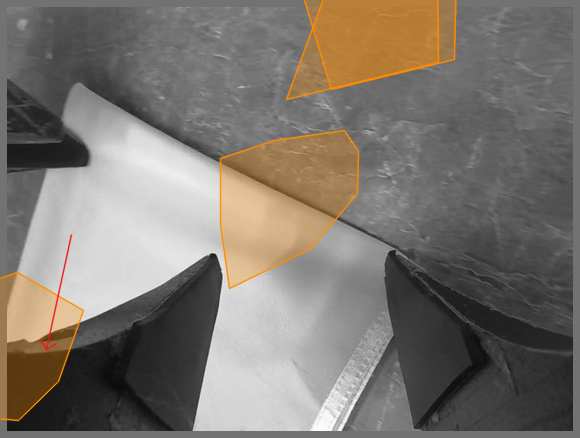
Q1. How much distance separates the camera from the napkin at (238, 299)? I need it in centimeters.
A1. 19.3 centimeters

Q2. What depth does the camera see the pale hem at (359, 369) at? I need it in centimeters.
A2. 16.1 centimeters

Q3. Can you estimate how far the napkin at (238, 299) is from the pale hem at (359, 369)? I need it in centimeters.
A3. 6.8 centimeters

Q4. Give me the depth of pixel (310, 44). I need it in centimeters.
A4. 17.3 centimeters

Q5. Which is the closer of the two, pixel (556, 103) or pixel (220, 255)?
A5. pixel (556, 103)

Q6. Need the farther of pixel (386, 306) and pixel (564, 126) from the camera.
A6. pixel (386, 306)

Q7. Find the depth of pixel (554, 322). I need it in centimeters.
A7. 12.5 centimeters

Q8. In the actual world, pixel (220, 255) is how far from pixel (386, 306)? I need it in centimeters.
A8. 8.9 centimeters

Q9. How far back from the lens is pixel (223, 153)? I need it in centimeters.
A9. 19.9 centimeters

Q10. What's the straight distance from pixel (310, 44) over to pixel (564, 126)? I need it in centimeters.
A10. 10.8 centimeters

